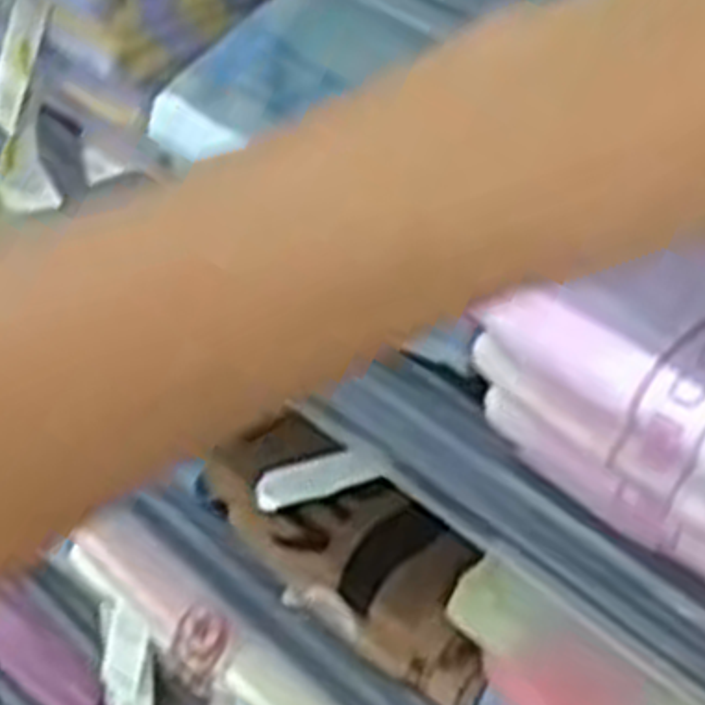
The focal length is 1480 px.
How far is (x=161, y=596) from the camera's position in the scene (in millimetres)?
1034

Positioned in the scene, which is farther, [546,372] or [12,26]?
[12,26]

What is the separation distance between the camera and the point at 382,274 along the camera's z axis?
0.27 metres

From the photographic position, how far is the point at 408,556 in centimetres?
80.1

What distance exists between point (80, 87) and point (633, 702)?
1.314 ft

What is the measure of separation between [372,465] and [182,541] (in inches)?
8.79

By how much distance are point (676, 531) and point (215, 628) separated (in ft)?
1.74

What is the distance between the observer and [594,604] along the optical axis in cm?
71.3

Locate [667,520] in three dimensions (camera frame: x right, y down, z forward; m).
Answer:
(0.114, 0.060, 0.552)

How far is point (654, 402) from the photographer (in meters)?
0.52

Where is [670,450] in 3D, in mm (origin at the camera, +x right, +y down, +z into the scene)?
(110, 33, 523)

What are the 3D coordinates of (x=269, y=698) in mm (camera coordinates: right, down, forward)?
(-54, 219, 978)

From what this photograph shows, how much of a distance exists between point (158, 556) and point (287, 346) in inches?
29.79

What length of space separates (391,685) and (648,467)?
0.34 meters

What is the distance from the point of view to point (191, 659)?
1064 mm

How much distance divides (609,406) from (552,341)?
33mm

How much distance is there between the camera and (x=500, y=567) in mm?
755

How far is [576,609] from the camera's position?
2.386 feet

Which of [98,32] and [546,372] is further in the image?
[98,32]

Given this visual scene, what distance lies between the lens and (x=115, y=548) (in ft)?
3.36
